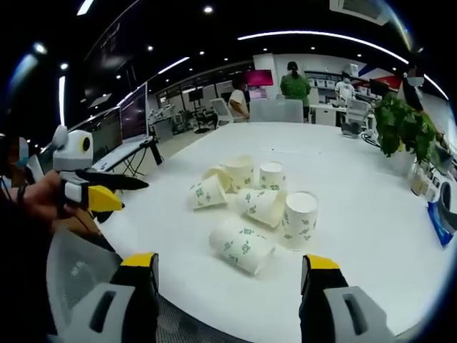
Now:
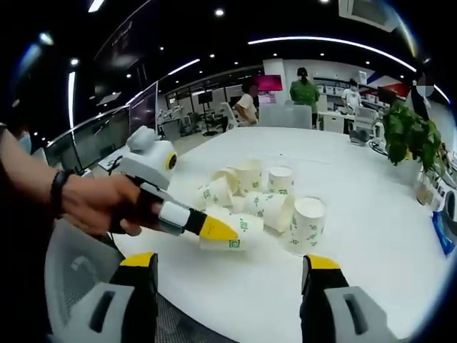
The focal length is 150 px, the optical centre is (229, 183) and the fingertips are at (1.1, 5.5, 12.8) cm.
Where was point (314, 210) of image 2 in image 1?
[306, 205]
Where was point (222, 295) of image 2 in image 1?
[220, 292]
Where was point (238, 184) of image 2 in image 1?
[231, 181]
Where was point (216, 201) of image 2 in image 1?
[209, 199]
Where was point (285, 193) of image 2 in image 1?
[277, 188]
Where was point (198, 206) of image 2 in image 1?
[192, 204]
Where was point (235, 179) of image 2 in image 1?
[227, 176]
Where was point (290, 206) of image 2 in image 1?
[282, 202]
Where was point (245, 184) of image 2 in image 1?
[238, 181]
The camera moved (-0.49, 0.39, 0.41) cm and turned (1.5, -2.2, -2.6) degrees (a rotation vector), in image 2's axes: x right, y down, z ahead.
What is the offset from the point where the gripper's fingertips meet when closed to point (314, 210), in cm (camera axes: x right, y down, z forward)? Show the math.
Match in image 1: (306, 205)
Lens distortion: too large to triangulate
Estimated depth ≈ 19.5 cm
Right of the camera ≈ 12.7 cm
Down from the camera ≈ 4.1 cm
From the fingertips = (right, down, depth) - fingertips = (12.7, 4.1, 19.5) - (1.1, 5.5, 12.8) = (11.6, -1.4, 6.7) cm
If I closed now, would that point be between the fingertips? no
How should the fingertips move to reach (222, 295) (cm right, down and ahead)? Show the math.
Match in image 1: (220, 292)
Lens distortion: too large to triangulate
Estimated depth ≈ 18.2 cm
Right of the camera ≈ -1.0 cm
Down from the camera ≈ 17.0 cm
From the fingertips = (right, down, depth) - fingertips = (-1.0, 17.0, 18.2) - (1.1, 5.5, 12.8) = (-2.1, 11.5, 5.4) cm
If I closed now, would that point be between the fingertips? no
